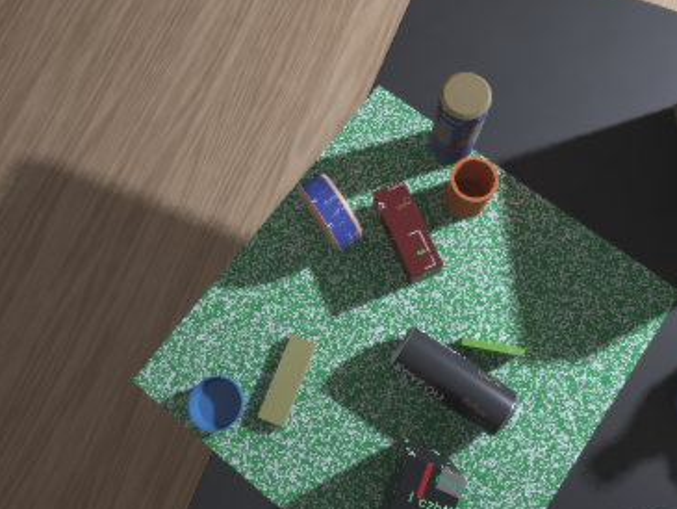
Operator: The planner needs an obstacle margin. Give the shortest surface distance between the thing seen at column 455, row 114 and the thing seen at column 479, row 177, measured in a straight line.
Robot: 16mm
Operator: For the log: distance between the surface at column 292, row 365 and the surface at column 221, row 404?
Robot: 87mm
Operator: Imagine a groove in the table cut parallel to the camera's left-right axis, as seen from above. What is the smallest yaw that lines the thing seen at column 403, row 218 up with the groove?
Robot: 67°
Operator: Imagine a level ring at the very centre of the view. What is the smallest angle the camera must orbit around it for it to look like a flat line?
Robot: 78°
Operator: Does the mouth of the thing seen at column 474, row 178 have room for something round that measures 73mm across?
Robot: Nope
